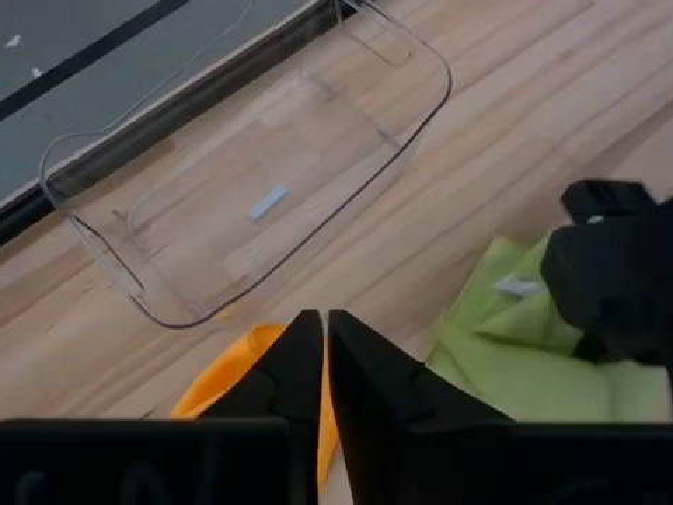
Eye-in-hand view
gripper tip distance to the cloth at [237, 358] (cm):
24
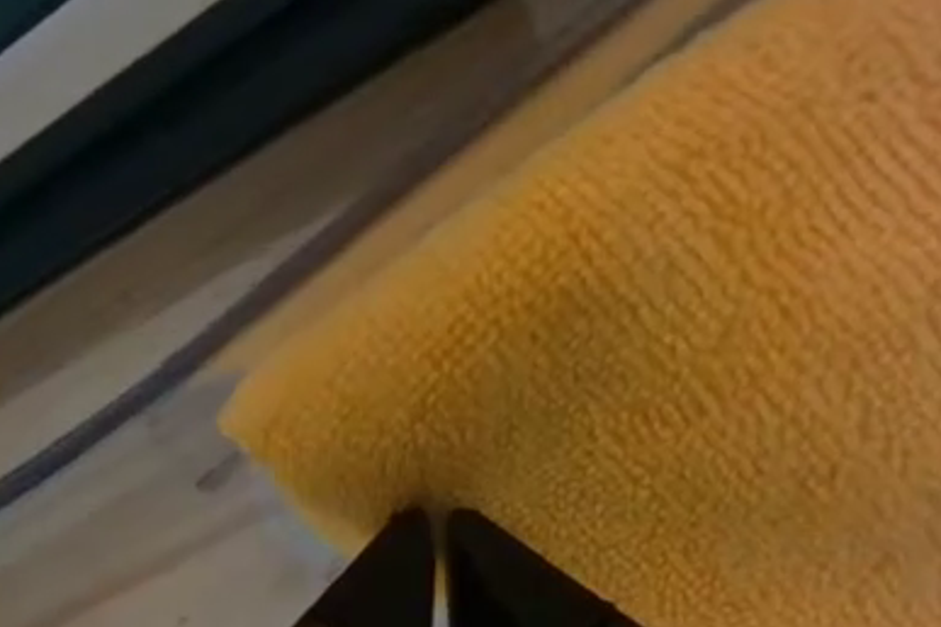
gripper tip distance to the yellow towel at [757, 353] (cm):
6
